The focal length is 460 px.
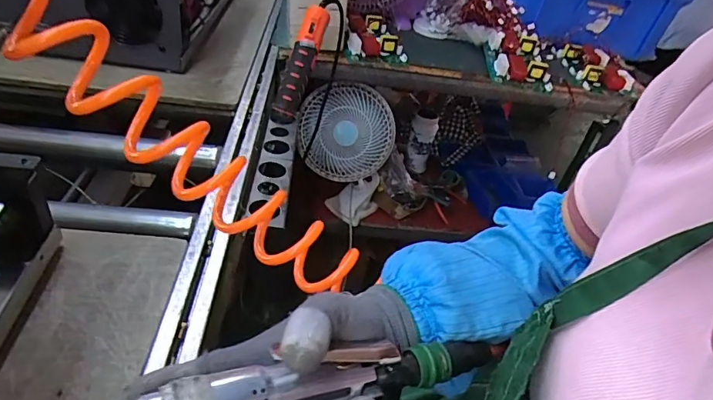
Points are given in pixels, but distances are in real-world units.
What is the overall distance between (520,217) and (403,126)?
0.958m

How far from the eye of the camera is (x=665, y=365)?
0.188 m

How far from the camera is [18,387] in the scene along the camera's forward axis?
0.344 meters

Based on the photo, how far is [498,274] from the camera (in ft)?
1.091

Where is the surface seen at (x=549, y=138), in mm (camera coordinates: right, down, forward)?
(980, -311, 2337)

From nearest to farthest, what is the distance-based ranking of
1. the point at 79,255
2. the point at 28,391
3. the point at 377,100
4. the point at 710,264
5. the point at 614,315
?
1. the point at 710,264
2. the point at 614,315
3. the point at 28,391
4. the point at 79,255
5. the point at 377,100

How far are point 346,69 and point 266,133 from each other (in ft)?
0.800

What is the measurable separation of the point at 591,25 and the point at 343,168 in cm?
64.4

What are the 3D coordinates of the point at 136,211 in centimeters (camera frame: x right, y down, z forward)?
(-25.5, 1.3, 52.2)

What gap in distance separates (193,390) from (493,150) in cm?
123.1

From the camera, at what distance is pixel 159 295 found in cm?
42.4

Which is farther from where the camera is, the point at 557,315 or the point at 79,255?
the point at 79,255

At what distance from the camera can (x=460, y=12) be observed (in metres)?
0.974

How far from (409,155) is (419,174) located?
6.4 cm

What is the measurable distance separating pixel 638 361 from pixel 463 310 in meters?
0.126

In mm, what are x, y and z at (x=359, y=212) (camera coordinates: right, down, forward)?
(6, 31, 1107)

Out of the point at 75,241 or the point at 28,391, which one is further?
the point at 75,241

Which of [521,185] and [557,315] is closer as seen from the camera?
[557,315]

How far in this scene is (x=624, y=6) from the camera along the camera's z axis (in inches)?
39.41

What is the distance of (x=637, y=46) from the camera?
1.063 m

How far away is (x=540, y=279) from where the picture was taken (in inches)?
13.19

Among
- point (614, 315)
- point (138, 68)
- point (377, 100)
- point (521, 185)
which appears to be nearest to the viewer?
point (614, 315)

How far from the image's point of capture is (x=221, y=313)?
20.09 inches
